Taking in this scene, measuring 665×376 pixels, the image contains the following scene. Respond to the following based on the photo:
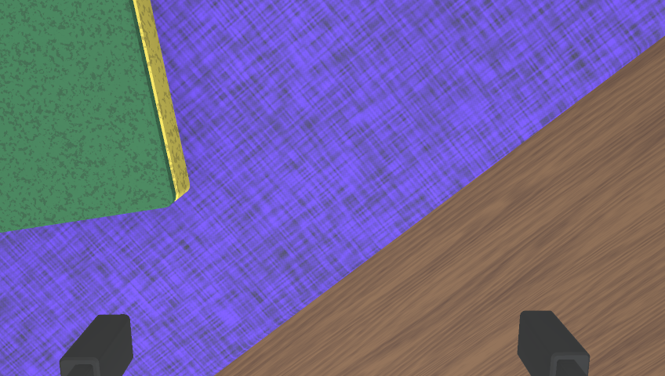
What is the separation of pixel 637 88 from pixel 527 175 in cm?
18.7

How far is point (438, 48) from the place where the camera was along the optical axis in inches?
8.88

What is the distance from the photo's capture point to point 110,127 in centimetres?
21.0

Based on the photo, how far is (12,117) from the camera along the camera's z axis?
210 mm

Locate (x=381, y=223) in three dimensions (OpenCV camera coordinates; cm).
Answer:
(2.0, 1.4, 24.1)

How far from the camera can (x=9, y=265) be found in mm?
250

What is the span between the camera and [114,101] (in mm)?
208

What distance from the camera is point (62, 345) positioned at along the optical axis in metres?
0.257

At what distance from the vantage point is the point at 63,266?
24.9 centimetres

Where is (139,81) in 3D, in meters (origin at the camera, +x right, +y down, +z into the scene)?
(-0.067, -0.037, 0.206)

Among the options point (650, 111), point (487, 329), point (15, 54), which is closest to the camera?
point (15, 54)

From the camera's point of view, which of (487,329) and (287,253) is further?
(487,329)

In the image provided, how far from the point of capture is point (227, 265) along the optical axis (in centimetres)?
24.7

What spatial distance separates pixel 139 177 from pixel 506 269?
0.744 metres

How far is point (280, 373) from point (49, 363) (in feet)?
2.276

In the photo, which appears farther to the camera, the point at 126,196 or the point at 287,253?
the point at 287,253

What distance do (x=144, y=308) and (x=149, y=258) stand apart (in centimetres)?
2.2
